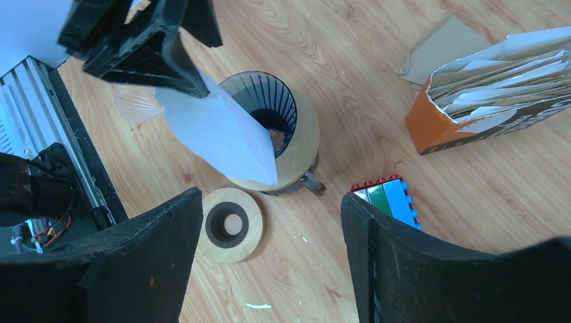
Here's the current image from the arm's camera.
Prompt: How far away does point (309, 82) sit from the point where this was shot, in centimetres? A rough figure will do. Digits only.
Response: 43

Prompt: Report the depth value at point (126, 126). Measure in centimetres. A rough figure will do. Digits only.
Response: 48

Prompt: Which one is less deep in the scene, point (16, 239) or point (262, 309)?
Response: point (262, 309)

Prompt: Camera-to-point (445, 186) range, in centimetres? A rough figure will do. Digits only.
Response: 36

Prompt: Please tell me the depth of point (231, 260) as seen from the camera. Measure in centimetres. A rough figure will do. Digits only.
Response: 38

